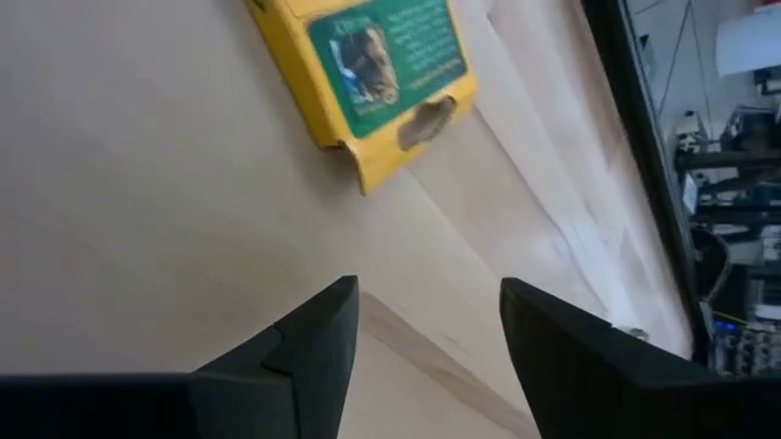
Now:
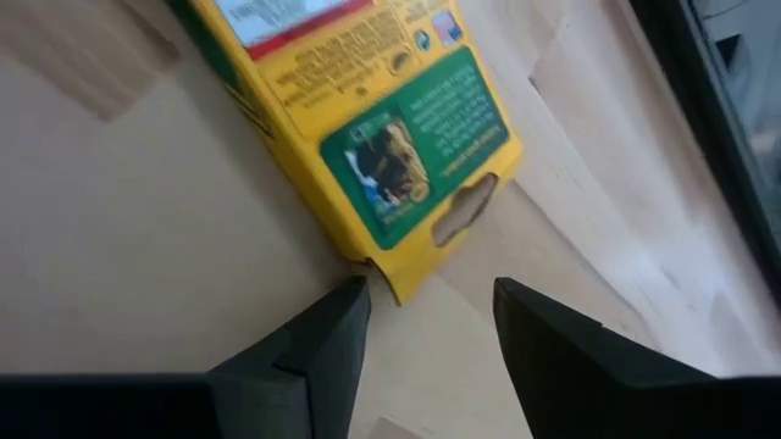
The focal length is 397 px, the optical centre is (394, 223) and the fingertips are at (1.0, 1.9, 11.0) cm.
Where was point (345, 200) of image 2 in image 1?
[326, 83]
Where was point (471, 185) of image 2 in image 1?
[433, 103]
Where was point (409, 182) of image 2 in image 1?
[382, 84]
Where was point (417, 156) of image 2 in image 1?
[391, 64]
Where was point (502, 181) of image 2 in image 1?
[459, 107]
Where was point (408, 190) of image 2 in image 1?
[380, 90]
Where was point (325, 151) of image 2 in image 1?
[312, 34]
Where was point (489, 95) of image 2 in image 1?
[454, 30]
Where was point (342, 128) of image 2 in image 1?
[328, 17]
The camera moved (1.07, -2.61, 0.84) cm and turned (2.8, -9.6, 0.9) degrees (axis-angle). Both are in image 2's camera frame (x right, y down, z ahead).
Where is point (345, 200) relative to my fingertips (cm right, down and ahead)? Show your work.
In image 1: (326, 83)
Lens distortion: small
Without the rotation = (326, 83) rotated by (-2.8, 9.6, -0.9) degrees = (392, 107)
Shift in y = 107 - 200 = -93 px
Pixels from centre = 107 - 223 = -116 px
Depth = (focal length * move down - pixels from centre * move ahead) / shift = (397 * (-2.61) - (-116) * 0.84) / (-93) = (-1036.17 - (-97.44)) / (-93) = -938.73 / (-93) = 10.1 cm
Right of the camera = (x - centre x) * depth / focal length = (345 - 394) * 10.1 / 397 = -1.2 cm
Down from the camera = (y - centre y) * depth / focal length = (200 - 223) * 10.1 / 397 = -0.6 cm
From the fingertips = (right, down, depth) - fingertips = (-1.2, -0.6, 10.1) - (1.0, 1.9, 11.0) = (-2.2, -2.5, -0.9) cm
Is that point where the fingertips would close? no
